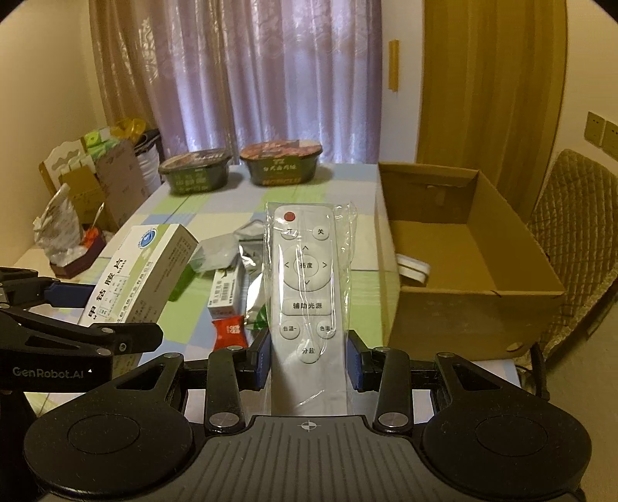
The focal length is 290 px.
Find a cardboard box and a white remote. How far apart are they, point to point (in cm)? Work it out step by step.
Cardboard box: at (134, 288), depth ≈ 15.9 cm
White remote: at (308, 384), depth ≈ 12.3 cm
Gap in the image plane ≈ 11.7 cm
Depth gap = 15.9 - 12.3 = 3.6 cm
Total distance = sqrt(gap in the image plane^2 + depth gap^2) = sqrt(11.7^2 + 3.6^2) = 12.2 cm
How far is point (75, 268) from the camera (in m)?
0.906
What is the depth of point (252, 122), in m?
1.516
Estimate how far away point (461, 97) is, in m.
0.620
